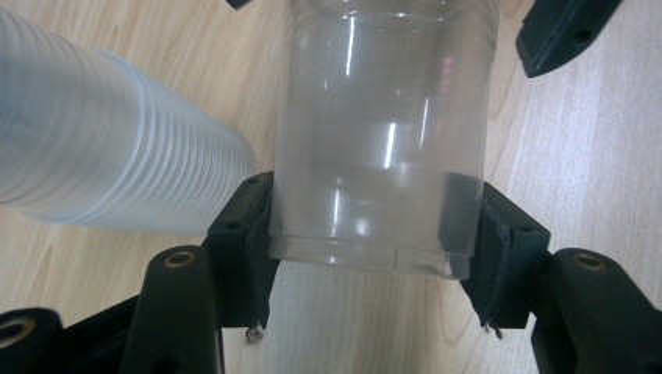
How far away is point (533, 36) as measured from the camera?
0.08 meters

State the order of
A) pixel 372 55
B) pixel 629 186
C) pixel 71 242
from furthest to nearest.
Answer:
pixel 71 242
pixel 629 186
pixel 372 55

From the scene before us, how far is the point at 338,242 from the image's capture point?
0.248 feet

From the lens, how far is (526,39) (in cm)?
8.5

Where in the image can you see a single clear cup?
(386, 133)

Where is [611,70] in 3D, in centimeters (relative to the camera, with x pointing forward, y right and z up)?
(16.5, 13.7, 5.7)

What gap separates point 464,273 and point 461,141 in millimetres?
31

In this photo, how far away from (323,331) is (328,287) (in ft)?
0.07

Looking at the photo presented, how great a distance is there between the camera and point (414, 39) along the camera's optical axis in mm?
74

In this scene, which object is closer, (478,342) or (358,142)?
(358,142)

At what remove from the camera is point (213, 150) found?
0.543 ft

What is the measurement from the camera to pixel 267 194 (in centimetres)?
9.2

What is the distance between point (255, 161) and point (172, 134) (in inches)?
2.76

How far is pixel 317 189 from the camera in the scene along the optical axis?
0.255 ft

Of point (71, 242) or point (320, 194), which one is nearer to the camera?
point (320, 194)

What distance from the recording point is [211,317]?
2.13 inches

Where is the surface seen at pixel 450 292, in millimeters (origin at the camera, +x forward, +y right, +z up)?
(167, 59, -52)

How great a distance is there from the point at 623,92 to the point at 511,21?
6.5 centimetres
